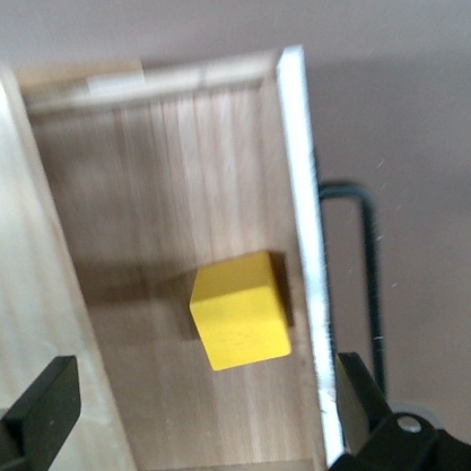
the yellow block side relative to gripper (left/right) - right
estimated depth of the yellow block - 24.9 cm
